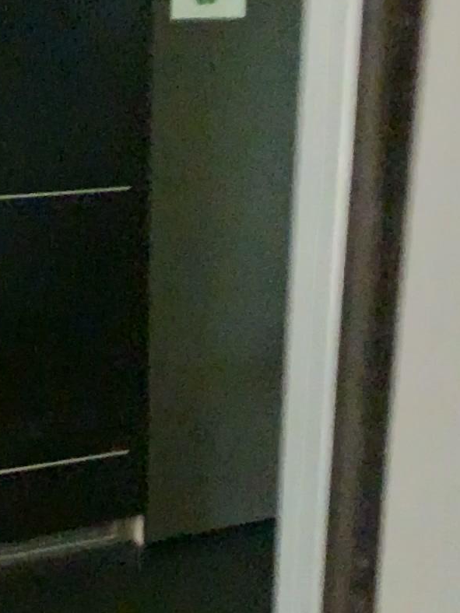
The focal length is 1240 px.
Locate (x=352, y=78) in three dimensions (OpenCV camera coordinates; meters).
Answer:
(0.03, -0.07, 0.37)

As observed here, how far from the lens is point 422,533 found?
394 millimetres

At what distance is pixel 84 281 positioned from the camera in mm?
3247

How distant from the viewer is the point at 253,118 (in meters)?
3.40

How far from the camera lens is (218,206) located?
340cm

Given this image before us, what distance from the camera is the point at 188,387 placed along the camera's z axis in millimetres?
3476

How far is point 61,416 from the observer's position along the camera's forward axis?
10.8 feet

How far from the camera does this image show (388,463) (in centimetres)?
40

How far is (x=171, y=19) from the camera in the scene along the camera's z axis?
3.21m

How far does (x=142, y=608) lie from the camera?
3191 mm
